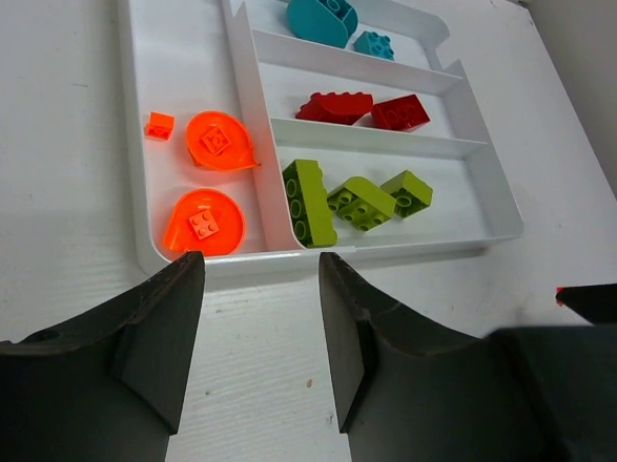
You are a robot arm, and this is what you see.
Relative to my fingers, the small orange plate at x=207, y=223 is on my left.
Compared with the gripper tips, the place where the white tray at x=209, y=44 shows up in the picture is higher.
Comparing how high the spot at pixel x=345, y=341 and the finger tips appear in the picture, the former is lower.
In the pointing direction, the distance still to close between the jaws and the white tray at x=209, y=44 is 237mm.
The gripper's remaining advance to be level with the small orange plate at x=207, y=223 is 79mm.
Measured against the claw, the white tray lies left.
